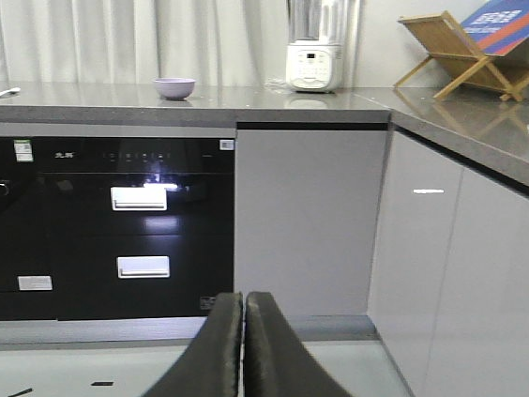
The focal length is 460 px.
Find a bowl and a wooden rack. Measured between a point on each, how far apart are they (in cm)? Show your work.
Bowl: at (172, 88), depth: about 140.2 cm
Wooden rack: at (443, 37), depth: about 157.8 cm
Gap across the image: about 91.1 cm
Depth gap = 157.8 - 140.2 = 17.6 cm
Total distance = sqrt(gap across the image^2 + depth gap^2) = sqrt(91.1^2 + 17.6^2) = 92.8 cm
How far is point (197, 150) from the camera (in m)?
1.32
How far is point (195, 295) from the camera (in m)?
1.50
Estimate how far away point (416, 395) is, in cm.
122.9
